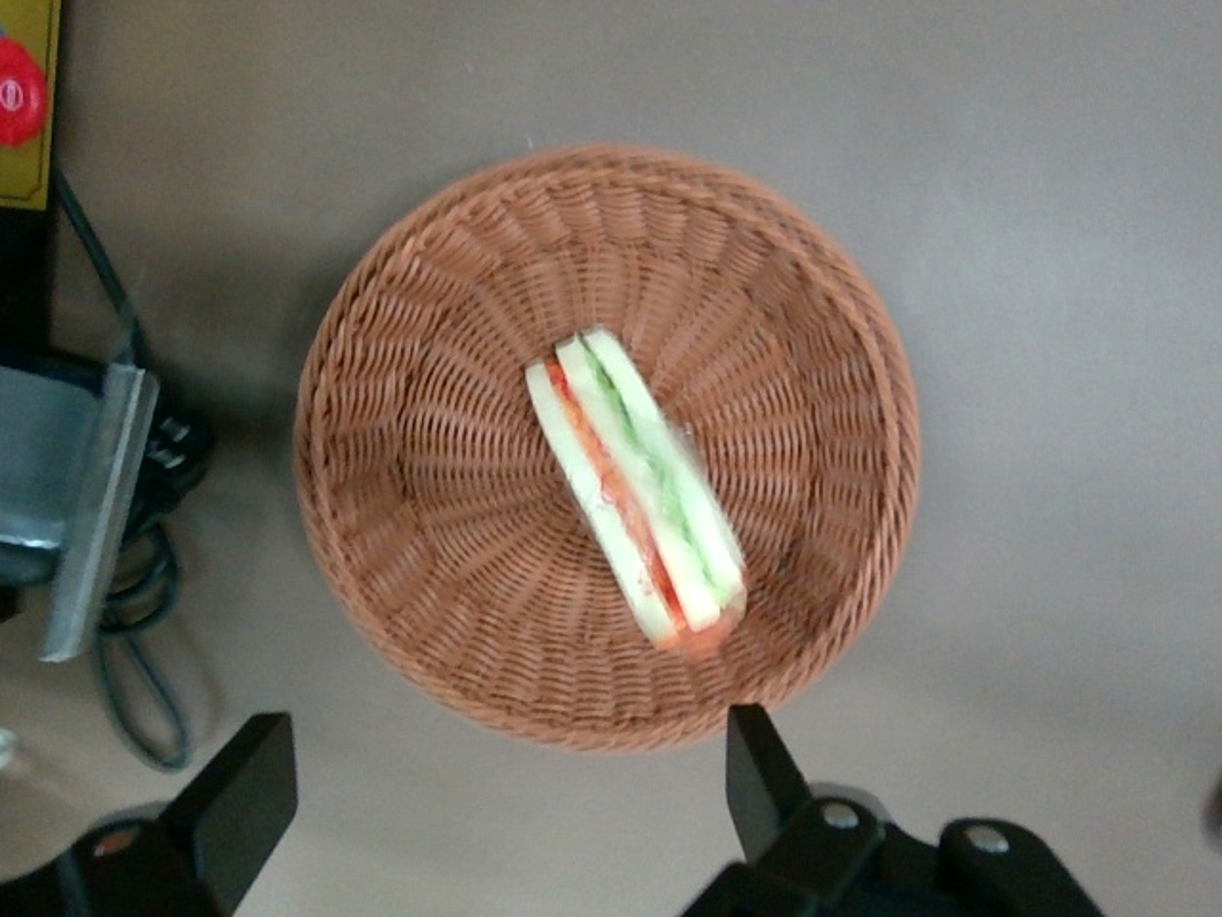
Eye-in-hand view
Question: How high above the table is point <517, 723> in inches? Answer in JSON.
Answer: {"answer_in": 2.0}

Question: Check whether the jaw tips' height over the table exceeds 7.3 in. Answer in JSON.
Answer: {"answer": true}

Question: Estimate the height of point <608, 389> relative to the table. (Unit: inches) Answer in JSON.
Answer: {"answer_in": 1.9}

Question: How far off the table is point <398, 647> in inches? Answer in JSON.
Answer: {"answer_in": 2.0}

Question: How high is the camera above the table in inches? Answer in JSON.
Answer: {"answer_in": 15.2}

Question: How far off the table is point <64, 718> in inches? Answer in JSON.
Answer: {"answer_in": 0.0}

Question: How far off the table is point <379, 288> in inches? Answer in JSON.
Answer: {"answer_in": 2.2}

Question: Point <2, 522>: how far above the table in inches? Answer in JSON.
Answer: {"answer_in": 2.5}

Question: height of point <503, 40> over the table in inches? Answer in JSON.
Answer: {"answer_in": 0.0}

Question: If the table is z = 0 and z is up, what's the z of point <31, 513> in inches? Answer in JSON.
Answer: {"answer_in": 2.3}

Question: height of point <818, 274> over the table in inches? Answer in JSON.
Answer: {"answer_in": 2.3}

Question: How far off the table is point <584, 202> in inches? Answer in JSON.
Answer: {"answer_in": 1.7}

